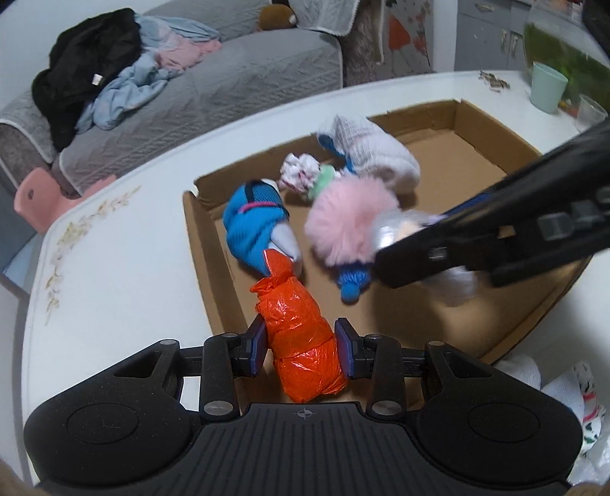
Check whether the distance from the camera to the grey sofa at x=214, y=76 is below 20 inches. No.
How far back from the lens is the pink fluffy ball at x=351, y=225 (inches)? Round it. Roughly 7 inches from the viewpoint.
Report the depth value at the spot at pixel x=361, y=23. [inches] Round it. 32 inches from the camera.
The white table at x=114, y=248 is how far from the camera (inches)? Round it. 11 inches.
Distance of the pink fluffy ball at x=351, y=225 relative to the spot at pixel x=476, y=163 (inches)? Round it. Around 8 inches.
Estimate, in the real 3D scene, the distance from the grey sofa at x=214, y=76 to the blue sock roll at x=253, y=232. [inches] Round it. 36 inches
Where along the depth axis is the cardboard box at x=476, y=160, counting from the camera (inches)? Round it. Around 10 inches.
